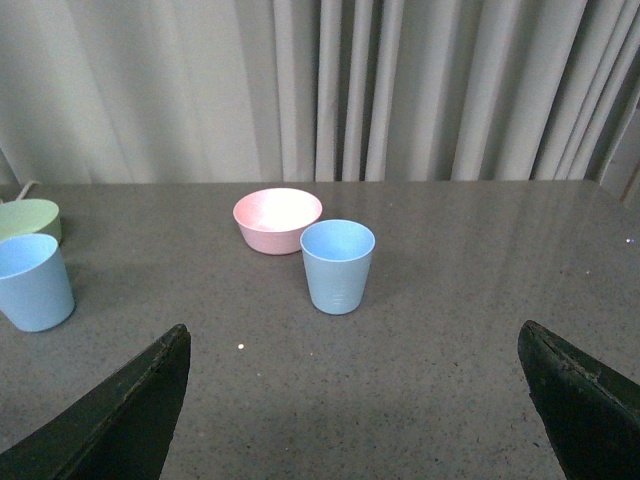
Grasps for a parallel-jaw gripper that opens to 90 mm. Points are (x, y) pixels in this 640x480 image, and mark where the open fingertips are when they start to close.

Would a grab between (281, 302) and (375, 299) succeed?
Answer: No

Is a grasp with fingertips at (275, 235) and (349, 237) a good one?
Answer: No

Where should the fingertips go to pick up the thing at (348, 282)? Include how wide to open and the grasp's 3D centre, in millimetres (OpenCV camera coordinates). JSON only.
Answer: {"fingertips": [[295, 260], [379, 263]], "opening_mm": 90, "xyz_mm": [18, 18, 427]}

